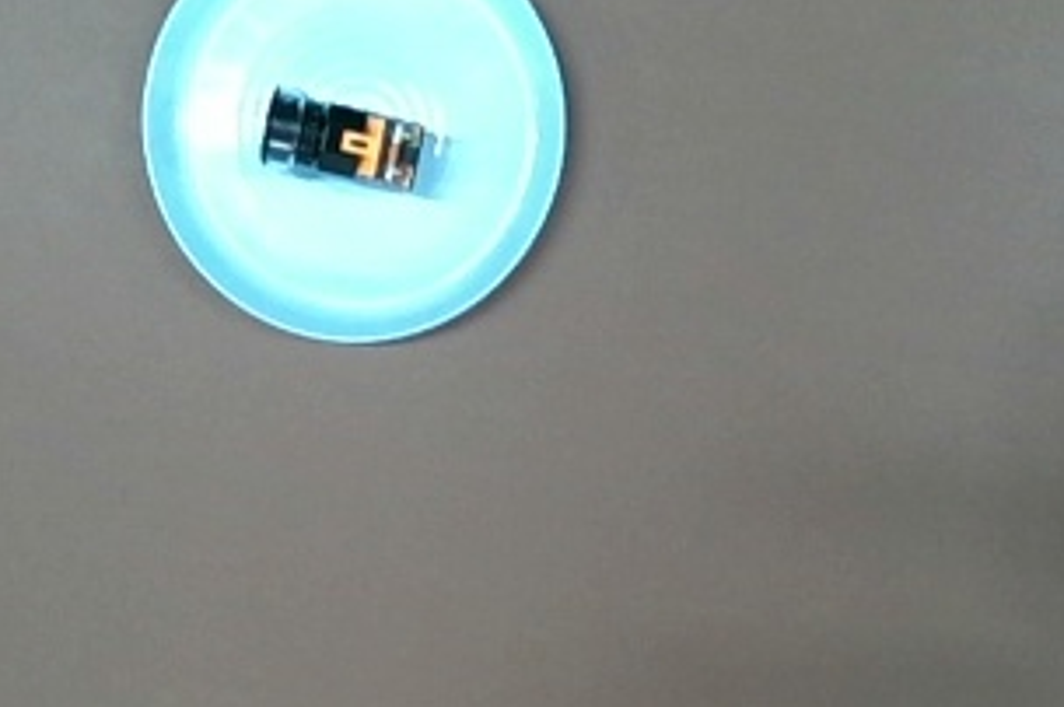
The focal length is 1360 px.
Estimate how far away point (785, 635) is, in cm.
64.2
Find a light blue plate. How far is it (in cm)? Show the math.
Location: (355, 5)
Edge pixels: (145, 124), (565, 124)
Span in the image = 565 - 145 = 420 px
Real span: about 18.3 cm
Depth = focal length * real span / span in the image = 1360 * 18.3 / 420 = 59.3 cm
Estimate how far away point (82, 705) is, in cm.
66.4
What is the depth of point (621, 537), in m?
0.636
